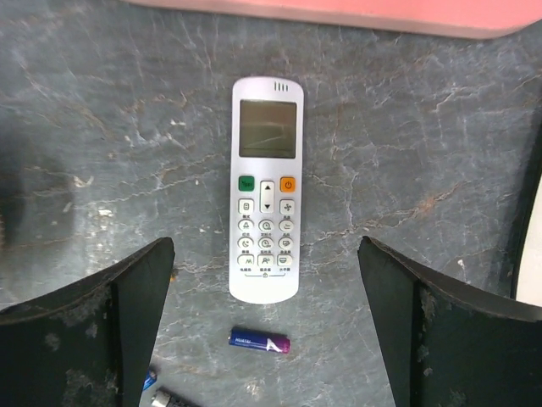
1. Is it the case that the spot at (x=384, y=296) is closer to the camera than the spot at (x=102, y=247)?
Yes.
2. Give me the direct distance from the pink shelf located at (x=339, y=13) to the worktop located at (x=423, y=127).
10.4cm.
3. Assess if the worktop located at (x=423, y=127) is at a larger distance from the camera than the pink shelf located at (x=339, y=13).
Yes.
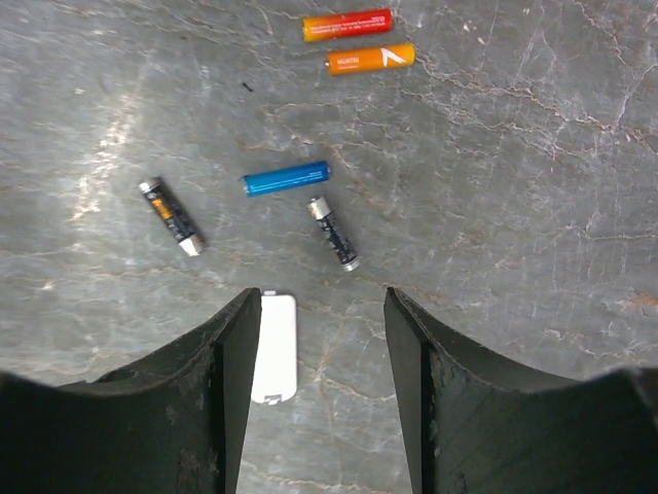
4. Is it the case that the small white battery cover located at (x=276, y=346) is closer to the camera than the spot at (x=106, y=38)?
No.
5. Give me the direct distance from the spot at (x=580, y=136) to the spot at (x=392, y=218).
12.0cm.
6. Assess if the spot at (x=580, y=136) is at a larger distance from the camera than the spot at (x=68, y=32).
Yes.
